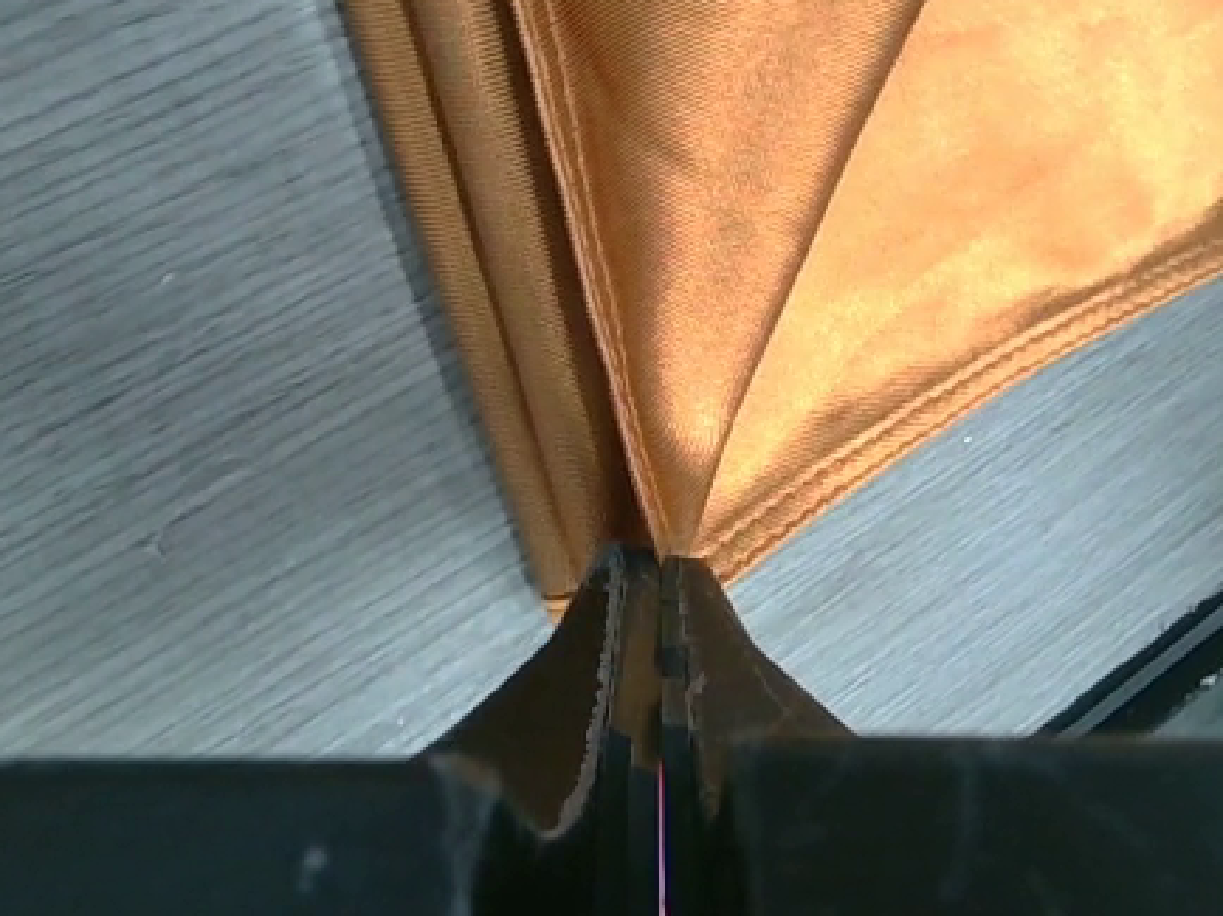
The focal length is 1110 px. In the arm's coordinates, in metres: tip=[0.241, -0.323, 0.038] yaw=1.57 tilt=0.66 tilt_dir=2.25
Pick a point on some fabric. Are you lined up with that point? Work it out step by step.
Fabric: pixel (818, 85)
Spot straight below the gripper: (592, 513)
Error right in the image ≈ 0.038 m
Error up in the image ≈ 0.057 m
Image right, in the arm's axes = (cos(yaw), sin(yaw)) = (cos(1.57), sin(1.57)) = (0.001, 1.000)
Image up, in the arm's axes = (-sin(yaw), cos(yaw)) = (-1.000, 0.001)
Move = error right × image right + error up × image up = 0.038 × (0.001, 1.000) + 0.057 × (-1.000, 0.001) = (-0.057, 0.038) m
New position = tip + move = (0.241, -0.323) + (-0.057, 0.038) = (0.184, -0.285) m
Length of the move = √((-0.057)² + 0.038²) = 0.069 m
Lined up (within 0.02 m)? 0.069 ≥ 0.02, so no
